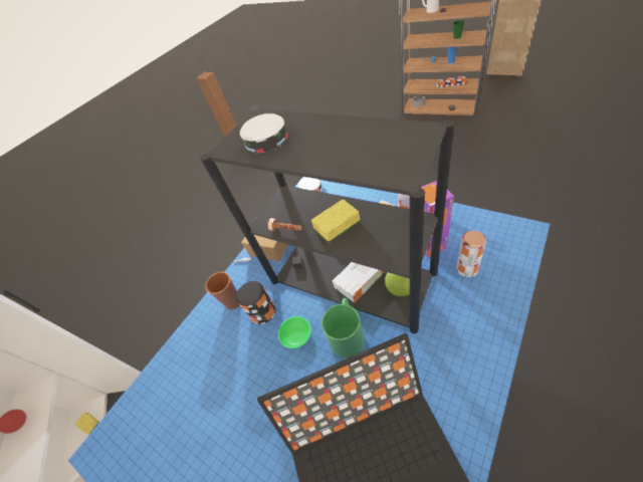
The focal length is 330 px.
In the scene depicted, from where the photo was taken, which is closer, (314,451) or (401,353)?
(401,353)

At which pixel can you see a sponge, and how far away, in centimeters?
[336, 221], 73.1 centimeters

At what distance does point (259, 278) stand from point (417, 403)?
0.548 m

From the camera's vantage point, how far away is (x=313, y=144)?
1.984 ft

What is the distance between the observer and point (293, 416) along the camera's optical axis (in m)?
0.640

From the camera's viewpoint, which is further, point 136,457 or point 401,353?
point 136,457

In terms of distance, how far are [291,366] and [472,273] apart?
0.516 metres

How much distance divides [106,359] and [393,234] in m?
1.263

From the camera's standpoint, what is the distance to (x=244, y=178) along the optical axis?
2.492 meters

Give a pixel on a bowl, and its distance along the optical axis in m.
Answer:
(294, 331), 0.871 m

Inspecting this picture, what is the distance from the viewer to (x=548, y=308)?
143.8 cm

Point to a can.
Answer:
(470, 253)

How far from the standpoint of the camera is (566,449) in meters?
1.128

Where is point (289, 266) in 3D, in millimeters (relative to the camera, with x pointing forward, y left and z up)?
(1006, 96, -78)

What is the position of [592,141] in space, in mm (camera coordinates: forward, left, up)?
(2020, -1645, 607)

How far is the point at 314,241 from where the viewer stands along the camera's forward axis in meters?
0.752

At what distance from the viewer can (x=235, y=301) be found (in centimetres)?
93.8

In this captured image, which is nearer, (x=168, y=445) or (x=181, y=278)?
(x=168, y=445)

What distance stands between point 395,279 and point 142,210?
2.284 meters

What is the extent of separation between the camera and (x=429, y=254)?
935 mm
